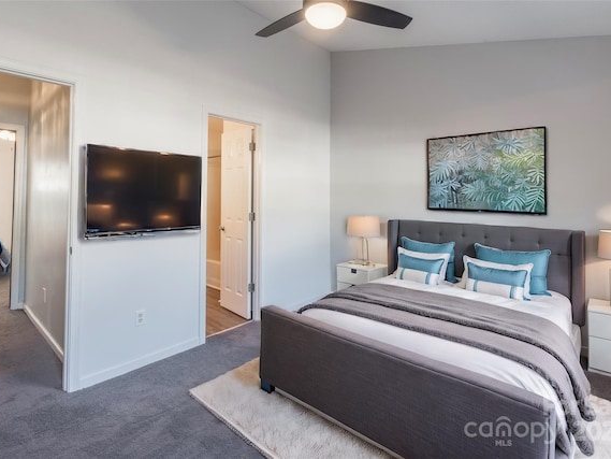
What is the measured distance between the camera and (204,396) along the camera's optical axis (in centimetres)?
241

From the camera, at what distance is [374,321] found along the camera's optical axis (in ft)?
7.18

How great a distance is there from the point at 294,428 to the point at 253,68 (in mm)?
3307

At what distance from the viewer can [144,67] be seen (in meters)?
2.79

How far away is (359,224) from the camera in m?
4.09

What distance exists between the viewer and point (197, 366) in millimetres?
2866

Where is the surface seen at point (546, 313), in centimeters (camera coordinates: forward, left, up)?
(239, -167, -58)

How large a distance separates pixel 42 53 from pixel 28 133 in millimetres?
2571

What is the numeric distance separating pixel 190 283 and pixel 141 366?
2.50 ft

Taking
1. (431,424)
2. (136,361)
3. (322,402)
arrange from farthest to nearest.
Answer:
(136,361) > (322,402) > (431,424)

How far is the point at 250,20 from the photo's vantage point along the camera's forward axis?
3569mm

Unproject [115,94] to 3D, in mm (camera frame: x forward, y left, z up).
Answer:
(2626, 1424, 1014)

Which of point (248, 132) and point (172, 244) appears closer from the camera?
point (172, 244)

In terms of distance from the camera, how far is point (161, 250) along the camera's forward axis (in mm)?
2959

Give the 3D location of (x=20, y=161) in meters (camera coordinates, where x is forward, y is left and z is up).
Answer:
(4.28, 3.46, 0.82)

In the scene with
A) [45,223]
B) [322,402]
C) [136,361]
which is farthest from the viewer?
[45,223]

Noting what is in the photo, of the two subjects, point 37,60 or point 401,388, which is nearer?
point 401,388

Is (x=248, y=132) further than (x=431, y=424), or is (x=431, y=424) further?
(x=248, y=132)

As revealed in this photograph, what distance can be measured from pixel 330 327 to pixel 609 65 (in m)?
3.17

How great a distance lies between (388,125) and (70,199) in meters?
3.32

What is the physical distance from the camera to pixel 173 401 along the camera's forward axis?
2366 millimetres

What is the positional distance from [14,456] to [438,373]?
2.23 meters

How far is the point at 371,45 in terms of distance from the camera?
4.09 metres
